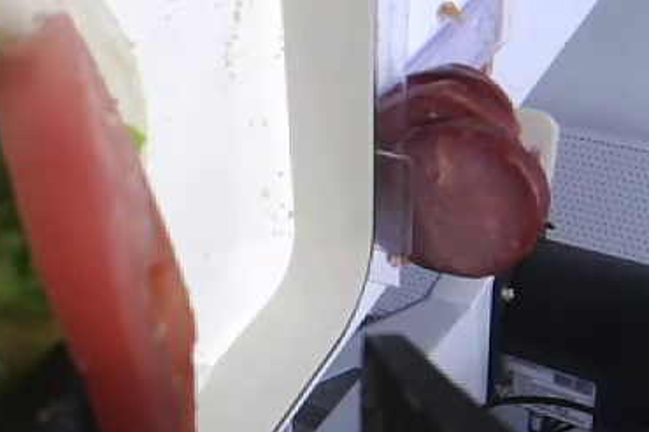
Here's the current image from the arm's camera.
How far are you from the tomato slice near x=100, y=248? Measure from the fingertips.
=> Something like 3.3 cm.
